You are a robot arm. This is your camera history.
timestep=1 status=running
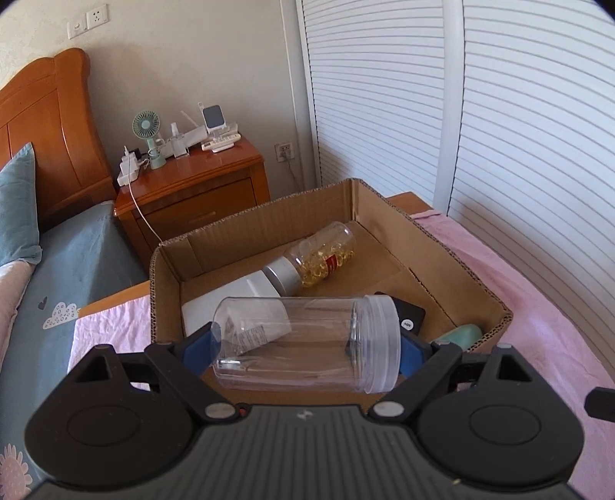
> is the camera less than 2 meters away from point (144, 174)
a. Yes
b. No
a. Yes
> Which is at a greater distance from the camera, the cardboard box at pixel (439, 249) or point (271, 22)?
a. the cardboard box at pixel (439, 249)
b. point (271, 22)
b. point (271, 22)
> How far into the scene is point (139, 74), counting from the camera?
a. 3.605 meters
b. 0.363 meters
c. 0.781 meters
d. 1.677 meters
c. 0.781 meters
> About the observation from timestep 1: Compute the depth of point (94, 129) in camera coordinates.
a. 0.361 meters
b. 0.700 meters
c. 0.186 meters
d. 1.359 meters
b. 0.700 meters
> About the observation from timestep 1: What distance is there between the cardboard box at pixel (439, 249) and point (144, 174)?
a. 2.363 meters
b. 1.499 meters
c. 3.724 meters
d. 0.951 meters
d. 0.951 meters
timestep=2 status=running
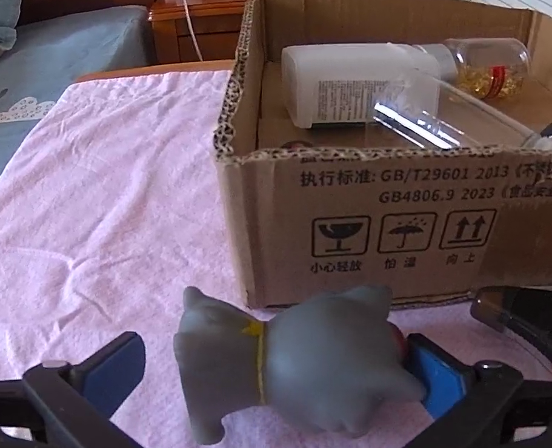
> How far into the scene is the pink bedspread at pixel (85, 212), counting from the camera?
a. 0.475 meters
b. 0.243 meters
b. 0.243 meters
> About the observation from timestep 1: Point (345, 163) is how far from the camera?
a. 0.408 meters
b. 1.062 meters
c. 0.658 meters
b. 1.062 meters
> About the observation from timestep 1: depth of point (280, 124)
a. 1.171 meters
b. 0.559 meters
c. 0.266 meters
a. 1.171 meters
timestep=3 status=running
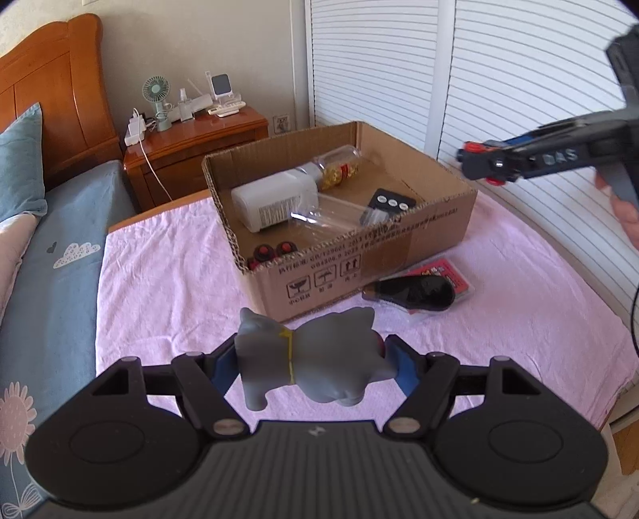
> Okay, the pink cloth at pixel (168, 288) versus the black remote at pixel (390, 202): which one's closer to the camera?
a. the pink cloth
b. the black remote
a. the pink cloth
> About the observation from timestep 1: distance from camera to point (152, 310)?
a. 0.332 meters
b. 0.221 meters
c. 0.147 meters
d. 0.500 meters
b. 0.221 meters
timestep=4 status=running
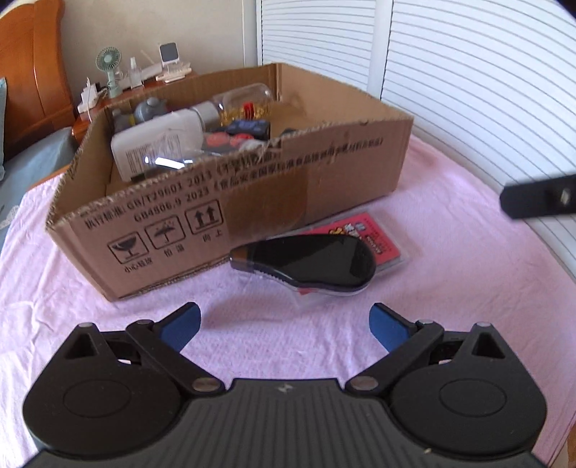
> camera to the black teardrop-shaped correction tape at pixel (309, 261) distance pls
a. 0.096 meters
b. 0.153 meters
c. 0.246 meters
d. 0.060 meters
b. 0.153 meters
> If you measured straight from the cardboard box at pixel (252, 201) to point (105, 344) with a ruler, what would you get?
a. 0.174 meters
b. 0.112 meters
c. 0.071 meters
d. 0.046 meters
b. 0.112 meters
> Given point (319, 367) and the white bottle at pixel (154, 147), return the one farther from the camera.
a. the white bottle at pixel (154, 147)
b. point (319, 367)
a. the white bottle at pixel (154, 147)
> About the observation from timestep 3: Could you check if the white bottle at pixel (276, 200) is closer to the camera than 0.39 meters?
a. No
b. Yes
b. Yes
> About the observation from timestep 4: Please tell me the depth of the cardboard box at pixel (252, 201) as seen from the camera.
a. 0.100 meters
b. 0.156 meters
b. 0.156 meters
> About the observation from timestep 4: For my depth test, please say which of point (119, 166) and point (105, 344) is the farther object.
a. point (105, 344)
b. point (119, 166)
b. point (119, 166)
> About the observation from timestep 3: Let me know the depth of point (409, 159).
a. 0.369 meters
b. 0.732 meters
a. 0.369 meters
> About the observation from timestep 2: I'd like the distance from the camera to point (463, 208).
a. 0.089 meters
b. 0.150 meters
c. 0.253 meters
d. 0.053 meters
b. 0.150 meters
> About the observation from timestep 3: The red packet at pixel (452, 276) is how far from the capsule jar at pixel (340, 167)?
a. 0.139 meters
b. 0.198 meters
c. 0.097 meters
b. 0.198 meters
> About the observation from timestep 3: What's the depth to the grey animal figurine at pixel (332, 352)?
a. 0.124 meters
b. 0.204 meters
a. 0.124 meters
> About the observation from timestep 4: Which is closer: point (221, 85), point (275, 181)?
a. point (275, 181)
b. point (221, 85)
a. point (275, 181)
